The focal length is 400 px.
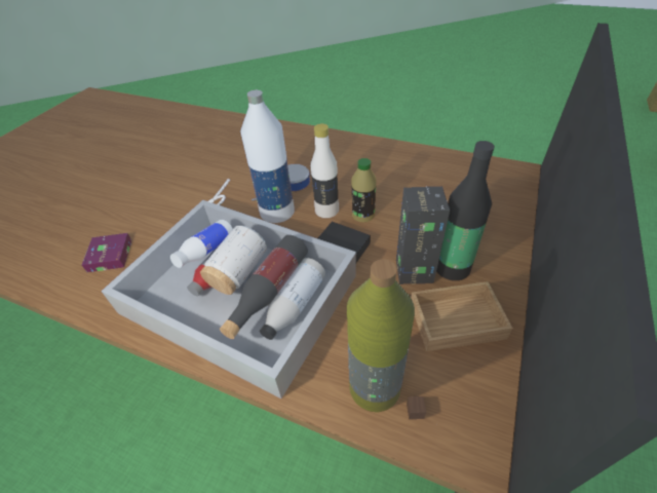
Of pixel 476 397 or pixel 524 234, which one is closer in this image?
pixel 476 397

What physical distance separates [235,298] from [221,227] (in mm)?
152

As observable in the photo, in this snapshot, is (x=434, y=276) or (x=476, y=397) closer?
(x=476, y=397)

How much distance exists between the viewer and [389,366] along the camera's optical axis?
1.785 ft

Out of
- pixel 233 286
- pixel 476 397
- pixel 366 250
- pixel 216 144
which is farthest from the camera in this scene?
pixel 216 144

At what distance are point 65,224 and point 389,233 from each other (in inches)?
32.59

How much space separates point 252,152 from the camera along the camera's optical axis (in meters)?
0.850

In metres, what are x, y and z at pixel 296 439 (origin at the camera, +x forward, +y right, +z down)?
(1.206, -0.098, 0.583)

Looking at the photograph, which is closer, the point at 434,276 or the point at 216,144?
the point at 434,276

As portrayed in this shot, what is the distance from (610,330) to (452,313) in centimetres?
39.8

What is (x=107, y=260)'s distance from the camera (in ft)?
2.924

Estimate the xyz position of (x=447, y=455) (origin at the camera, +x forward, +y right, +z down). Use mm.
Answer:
(606, 180, 318)

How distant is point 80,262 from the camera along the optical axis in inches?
36.58

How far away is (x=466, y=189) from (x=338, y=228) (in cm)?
32.1

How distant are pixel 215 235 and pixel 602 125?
702mm

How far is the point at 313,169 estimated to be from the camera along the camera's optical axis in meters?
0.902

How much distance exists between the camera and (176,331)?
709 millimetres

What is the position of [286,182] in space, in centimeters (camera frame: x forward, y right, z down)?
(93.0, -9.7, -15.0)

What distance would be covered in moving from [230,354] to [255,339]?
0.103 meters

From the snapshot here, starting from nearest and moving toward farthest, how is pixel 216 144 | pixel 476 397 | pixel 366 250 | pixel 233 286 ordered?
pixel 476 397, pixel 233 286, pixel 366 250, pixel 216 144

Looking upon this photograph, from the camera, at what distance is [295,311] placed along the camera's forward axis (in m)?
0.749

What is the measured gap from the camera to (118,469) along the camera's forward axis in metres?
1.172

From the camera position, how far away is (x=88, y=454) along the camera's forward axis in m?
1.207
